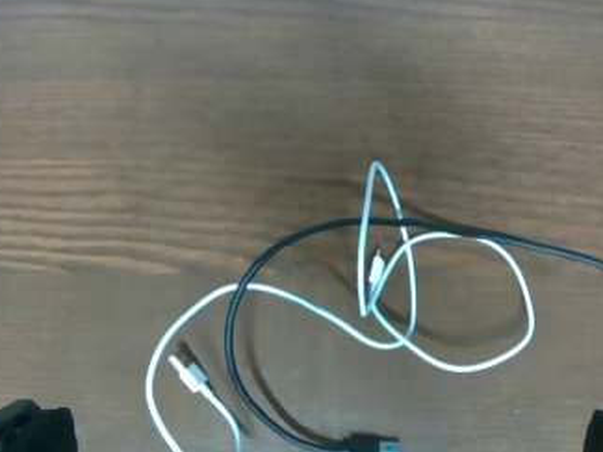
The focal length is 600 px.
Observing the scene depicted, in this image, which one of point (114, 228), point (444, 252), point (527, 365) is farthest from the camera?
point (114, 228)

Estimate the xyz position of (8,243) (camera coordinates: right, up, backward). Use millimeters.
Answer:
(-194, -12, -410)

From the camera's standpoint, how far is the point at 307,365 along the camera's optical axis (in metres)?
0.37

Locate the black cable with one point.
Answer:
(373, 451)

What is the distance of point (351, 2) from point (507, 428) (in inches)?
12.35

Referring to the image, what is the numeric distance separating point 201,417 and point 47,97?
254 millimetres

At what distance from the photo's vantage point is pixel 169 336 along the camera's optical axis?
0.38 meters

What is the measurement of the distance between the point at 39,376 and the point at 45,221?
102 millimetres

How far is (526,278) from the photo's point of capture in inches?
14.66

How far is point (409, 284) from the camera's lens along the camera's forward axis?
378 mm

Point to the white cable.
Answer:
[472,352]

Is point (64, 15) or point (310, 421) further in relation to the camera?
point (64, 15)

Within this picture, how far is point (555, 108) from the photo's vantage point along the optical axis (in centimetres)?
40.7

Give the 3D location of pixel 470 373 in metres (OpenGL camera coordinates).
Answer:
(0.102, -0.089, -0.358)

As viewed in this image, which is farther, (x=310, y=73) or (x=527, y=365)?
(x=310, y=73)

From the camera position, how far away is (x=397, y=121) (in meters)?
0.41

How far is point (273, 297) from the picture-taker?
1.256 feet

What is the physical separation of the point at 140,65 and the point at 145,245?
13.8 cm

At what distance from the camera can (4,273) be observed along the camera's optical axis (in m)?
0.40
